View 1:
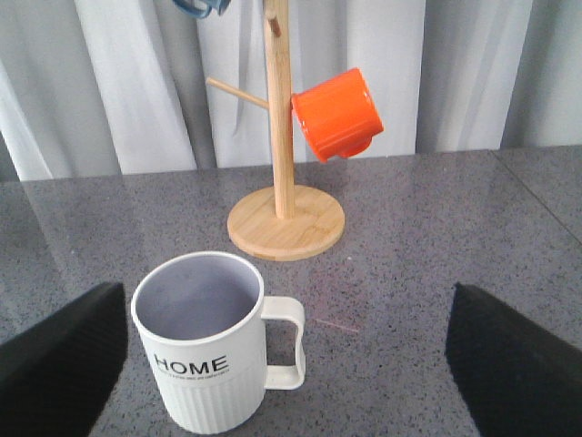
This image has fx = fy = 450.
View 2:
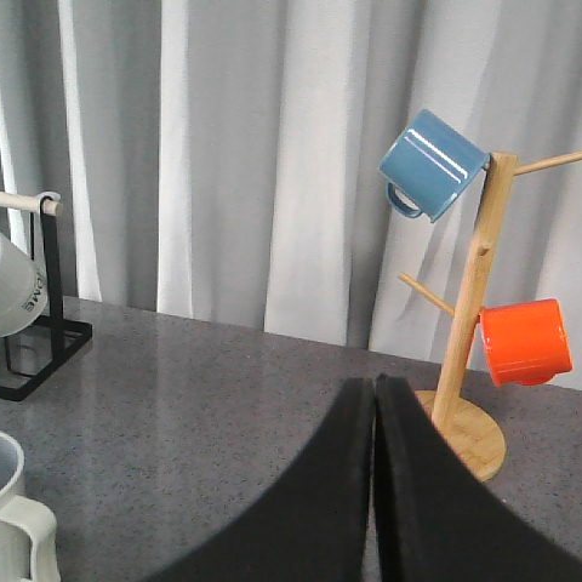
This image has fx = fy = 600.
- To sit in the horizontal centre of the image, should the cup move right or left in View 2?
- left
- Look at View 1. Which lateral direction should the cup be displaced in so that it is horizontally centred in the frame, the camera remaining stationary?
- right
